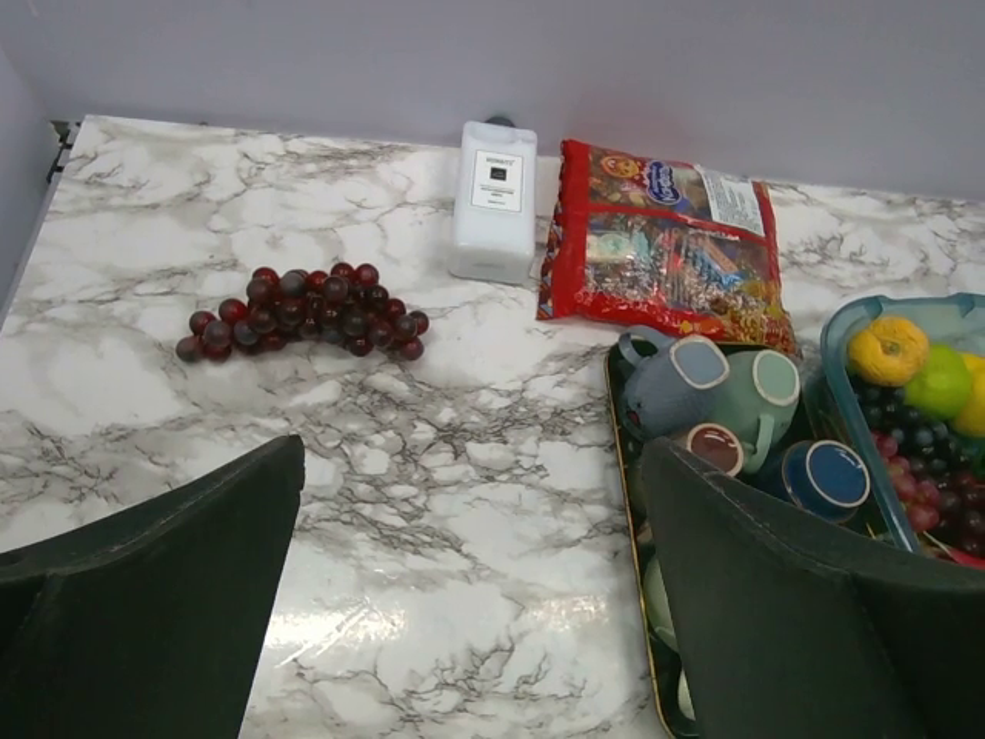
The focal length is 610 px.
Prompt: The pale green mug at 757,399 would fall on which page of a book spread, right or left, if the image is printed as-is?
Response: right

Prompt: In a 1x2 grid whose cells are indexed by increasing x, which cell contains the pale green mug at 757,399, column 1 or column 0?
Response: column 1

Prompt: If this photo were placed immediately to the right of another photo, would the handle at 644,331 be closer to the join than to this photo's outer edge?
Response: no

